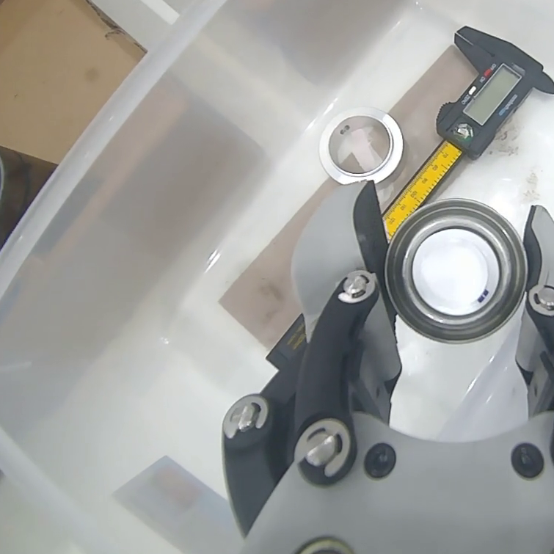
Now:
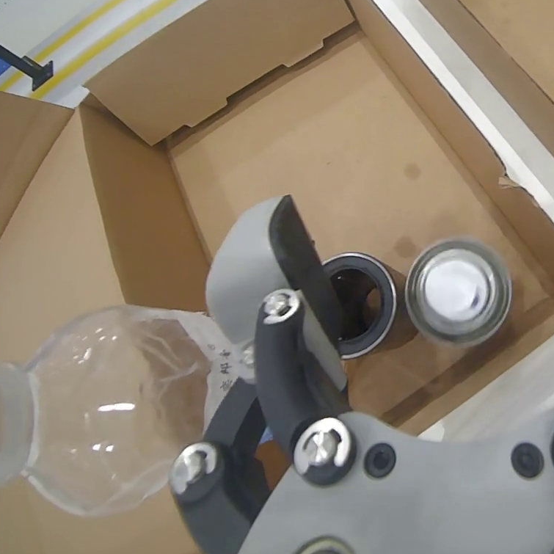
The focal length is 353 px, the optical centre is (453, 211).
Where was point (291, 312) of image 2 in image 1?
on the gripper
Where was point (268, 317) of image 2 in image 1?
on the gripper
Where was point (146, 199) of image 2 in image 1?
out of view
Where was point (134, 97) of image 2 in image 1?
out of view
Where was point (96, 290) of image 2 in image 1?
out of view
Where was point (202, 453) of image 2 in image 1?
on the gripper
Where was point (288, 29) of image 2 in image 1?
out of view
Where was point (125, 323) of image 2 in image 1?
out of view
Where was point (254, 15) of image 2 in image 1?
out of view
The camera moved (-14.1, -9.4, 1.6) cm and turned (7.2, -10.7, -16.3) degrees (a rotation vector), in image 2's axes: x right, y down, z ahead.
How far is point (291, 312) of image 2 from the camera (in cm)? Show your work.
Same point in image 1: it moves with the camera, so can't triangulate
Depth ~ 8.8 cm
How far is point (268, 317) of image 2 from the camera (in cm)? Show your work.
Same point in image 1: it moves with the camera, so can't triangulate
Depth ~ 8.7 cm
